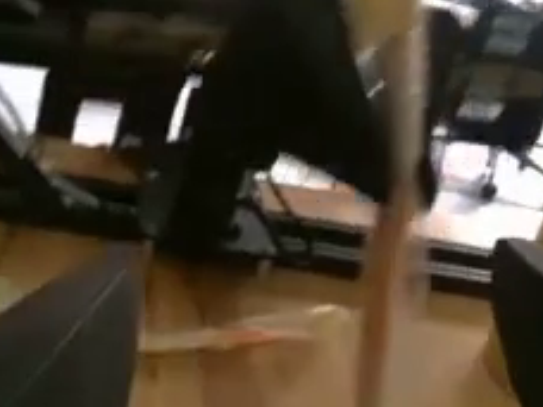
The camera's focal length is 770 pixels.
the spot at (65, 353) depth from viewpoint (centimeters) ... 7
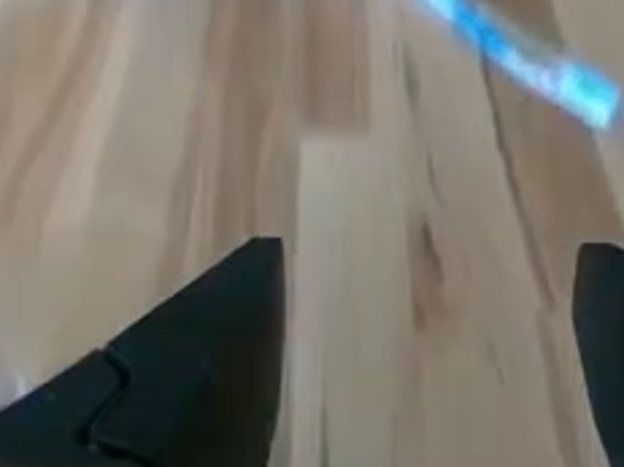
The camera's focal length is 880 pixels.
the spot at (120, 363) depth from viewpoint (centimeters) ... 7
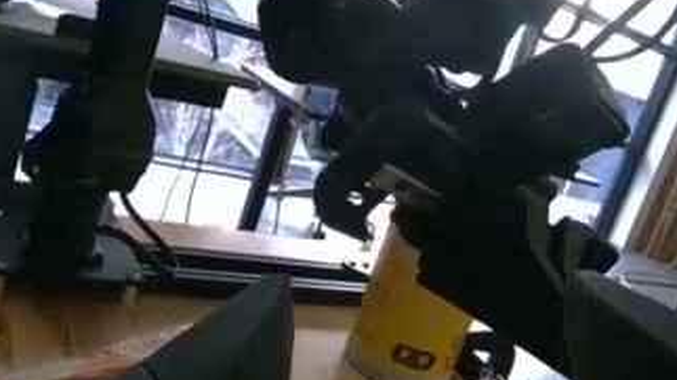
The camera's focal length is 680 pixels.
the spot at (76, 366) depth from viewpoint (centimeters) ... 50
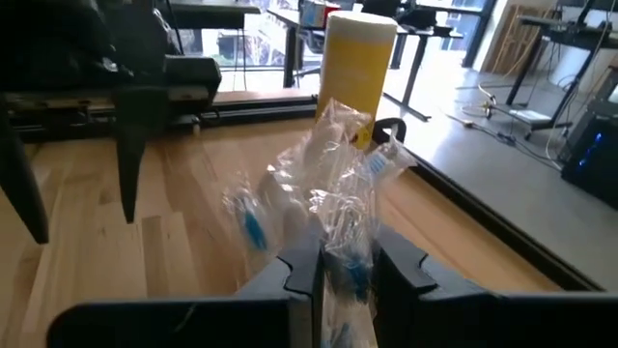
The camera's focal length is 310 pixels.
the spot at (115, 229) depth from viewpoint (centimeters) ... 34
